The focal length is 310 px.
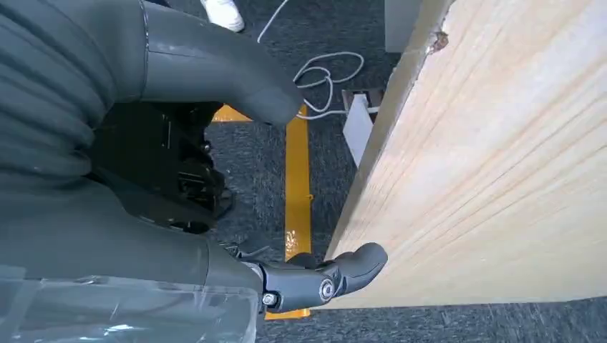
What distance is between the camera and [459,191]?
0.15 metres

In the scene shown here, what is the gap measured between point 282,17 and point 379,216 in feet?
3.70

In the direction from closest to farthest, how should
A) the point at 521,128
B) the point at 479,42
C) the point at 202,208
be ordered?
the point at 479,42
the point at 521,128
the point at 202,208

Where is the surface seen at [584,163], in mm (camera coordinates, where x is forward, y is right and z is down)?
(132, 121, -4)

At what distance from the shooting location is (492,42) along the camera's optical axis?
7.7 cm

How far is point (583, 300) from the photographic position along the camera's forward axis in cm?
70.2

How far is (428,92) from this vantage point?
0.301 feet

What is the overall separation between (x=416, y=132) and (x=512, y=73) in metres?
0.03

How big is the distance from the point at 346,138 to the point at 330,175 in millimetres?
129

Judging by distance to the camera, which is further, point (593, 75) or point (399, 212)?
point (399, 212)

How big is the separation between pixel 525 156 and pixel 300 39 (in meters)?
1.06

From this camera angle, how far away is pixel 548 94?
3.69 inches

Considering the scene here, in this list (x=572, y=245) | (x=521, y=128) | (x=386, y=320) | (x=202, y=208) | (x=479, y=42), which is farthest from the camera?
(x=386, y=320)

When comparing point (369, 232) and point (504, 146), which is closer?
point (504, 146)

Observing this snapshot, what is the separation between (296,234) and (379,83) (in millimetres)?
577

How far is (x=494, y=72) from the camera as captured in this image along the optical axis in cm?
8.6

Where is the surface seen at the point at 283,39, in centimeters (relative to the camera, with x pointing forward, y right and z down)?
(107.0, -7.0, -46.6)

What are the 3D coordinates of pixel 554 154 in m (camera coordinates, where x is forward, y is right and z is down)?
(0.125, 0.102, -0.008)

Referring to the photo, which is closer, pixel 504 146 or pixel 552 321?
pixel 504 146

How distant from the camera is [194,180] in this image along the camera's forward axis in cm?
33.1

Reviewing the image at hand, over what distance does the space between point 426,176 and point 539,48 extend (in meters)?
0.07

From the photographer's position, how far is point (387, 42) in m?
1.07

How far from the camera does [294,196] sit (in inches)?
31.28
